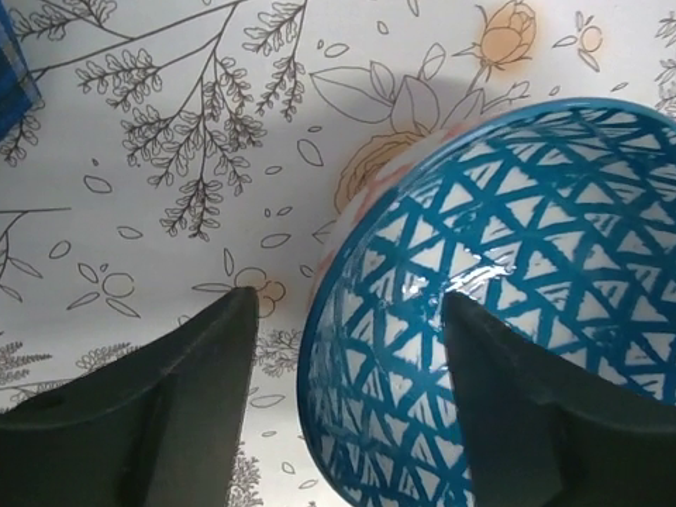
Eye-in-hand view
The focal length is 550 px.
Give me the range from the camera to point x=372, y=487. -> About 14.0 centimeters from the camera.
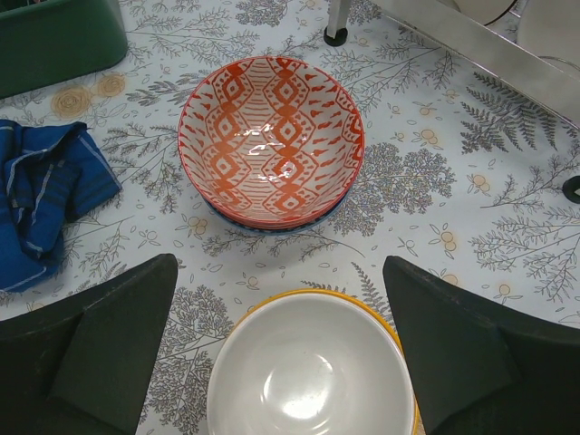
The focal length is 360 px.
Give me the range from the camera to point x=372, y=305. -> About 27.6 centimeters from the camera.
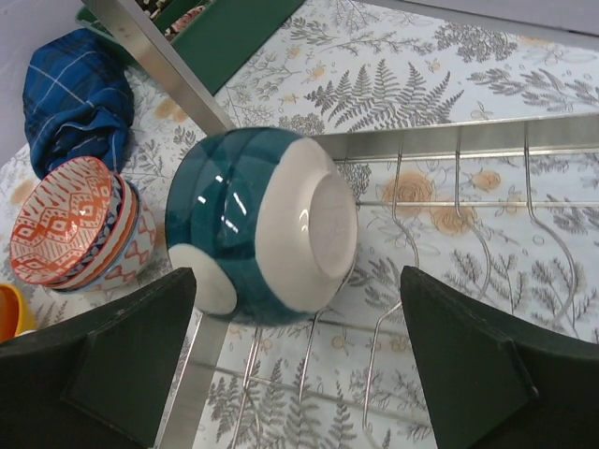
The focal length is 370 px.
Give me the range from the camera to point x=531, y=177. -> About 26.0 centimeters from the camera.
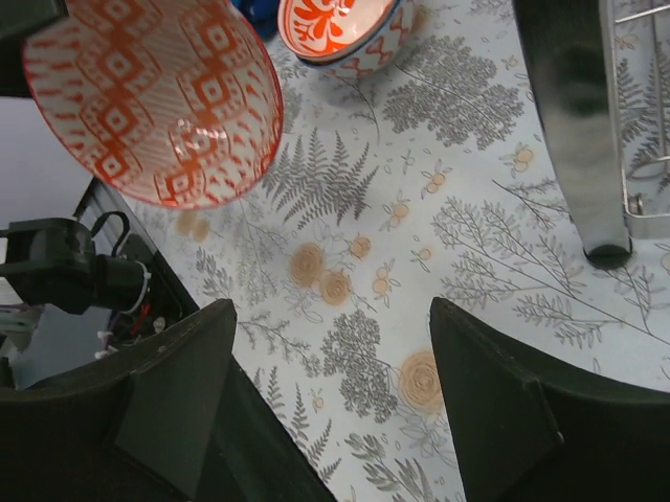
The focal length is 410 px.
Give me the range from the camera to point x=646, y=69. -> About 24.3 centimeters from the camera.
